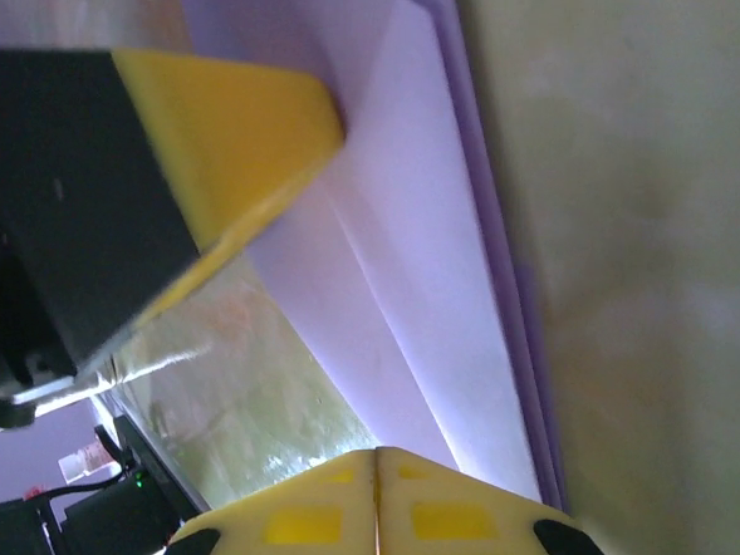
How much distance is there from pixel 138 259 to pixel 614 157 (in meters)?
0.077

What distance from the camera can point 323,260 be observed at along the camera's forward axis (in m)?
0.127

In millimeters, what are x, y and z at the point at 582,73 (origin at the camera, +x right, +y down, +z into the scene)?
(29, -28, 67)

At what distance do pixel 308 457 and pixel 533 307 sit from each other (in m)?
0.114

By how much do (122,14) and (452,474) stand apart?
197mm

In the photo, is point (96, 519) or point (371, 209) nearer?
point (371, 209)

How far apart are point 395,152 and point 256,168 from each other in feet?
0.089

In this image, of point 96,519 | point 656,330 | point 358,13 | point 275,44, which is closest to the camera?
point 656,330

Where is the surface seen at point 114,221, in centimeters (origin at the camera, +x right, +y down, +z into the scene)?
(-4.4, -1.0, 8.3)

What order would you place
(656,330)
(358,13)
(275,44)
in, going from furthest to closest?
(275,44), (358,13), (656,330)

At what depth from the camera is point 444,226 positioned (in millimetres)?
93

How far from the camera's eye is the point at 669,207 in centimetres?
6.3

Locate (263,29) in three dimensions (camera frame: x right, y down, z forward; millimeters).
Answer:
(-26, -60, 118)

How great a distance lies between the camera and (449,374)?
10.3 cm

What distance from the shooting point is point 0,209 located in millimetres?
82

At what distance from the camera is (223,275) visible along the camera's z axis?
18.0 centimetres

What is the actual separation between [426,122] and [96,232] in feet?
0.201

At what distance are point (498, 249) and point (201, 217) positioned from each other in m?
0.052

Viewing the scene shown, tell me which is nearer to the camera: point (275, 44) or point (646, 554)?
point (646, 554)

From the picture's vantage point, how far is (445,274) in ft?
0.315

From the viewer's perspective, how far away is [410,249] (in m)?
0.101

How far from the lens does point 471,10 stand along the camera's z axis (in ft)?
0.249

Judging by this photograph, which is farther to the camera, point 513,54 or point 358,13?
point 358,13
